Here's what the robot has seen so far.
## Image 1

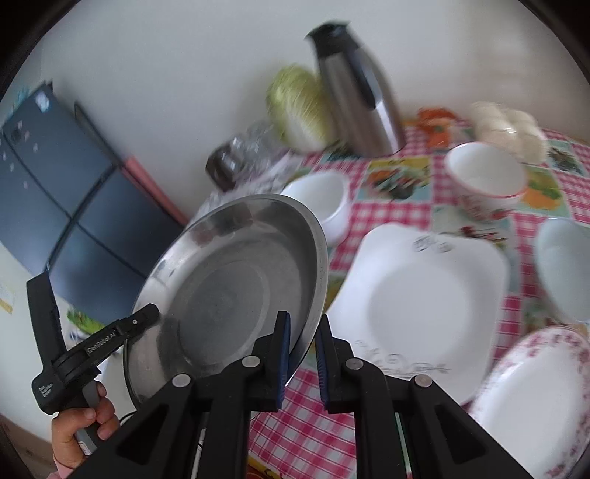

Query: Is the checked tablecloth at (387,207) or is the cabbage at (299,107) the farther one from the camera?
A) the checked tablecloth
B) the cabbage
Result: B)
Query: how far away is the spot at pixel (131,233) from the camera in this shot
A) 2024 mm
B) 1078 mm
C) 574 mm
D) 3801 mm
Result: B)
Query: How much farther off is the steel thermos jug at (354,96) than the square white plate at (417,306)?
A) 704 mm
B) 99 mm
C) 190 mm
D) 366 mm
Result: B)
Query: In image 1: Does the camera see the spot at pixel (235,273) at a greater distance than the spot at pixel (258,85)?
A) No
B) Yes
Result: A)
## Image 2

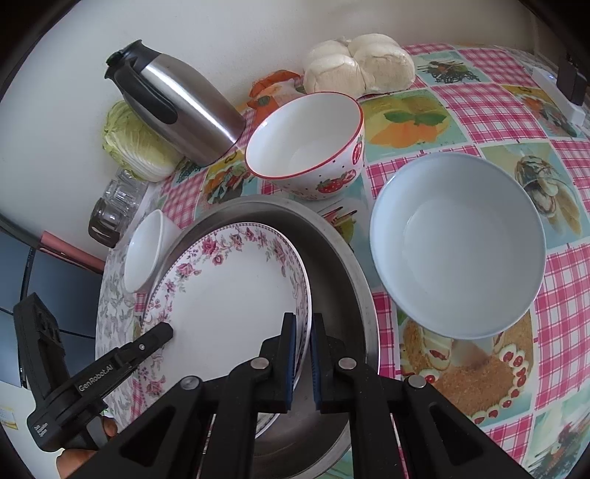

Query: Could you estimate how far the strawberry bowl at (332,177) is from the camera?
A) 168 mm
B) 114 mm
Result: A)
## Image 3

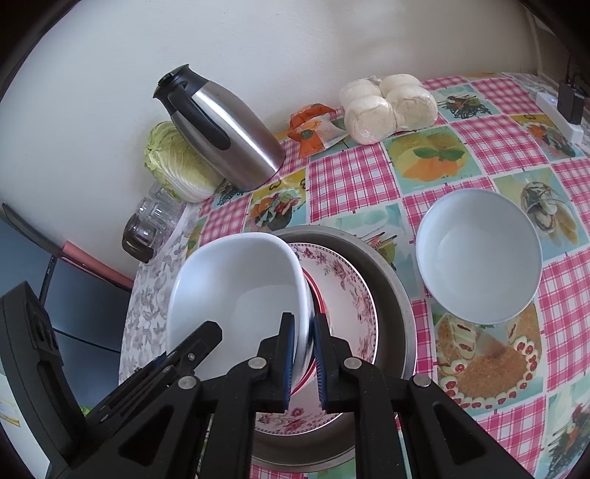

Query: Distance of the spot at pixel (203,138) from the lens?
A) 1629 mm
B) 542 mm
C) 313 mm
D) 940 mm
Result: C)
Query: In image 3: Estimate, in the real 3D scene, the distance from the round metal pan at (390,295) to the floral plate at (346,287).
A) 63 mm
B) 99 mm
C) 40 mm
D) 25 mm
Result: C)
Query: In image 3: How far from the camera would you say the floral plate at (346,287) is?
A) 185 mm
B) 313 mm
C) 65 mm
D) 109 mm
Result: A)
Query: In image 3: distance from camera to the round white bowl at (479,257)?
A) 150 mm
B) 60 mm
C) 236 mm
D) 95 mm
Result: A)
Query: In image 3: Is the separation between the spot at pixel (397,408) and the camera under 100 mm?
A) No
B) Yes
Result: B)
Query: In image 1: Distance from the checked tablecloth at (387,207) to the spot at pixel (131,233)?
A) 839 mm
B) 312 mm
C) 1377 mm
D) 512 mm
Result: C)
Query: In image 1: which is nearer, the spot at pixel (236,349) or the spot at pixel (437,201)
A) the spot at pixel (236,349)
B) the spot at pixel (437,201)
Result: A)
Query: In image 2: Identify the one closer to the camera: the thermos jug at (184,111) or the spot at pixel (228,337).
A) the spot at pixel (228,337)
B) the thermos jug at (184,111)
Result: A)
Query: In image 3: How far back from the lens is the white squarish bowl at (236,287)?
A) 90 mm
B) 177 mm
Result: B)
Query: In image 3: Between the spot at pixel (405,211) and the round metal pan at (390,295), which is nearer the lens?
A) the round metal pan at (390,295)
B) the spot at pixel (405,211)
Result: A)
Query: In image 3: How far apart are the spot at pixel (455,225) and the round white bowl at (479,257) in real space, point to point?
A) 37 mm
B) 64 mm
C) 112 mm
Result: A)
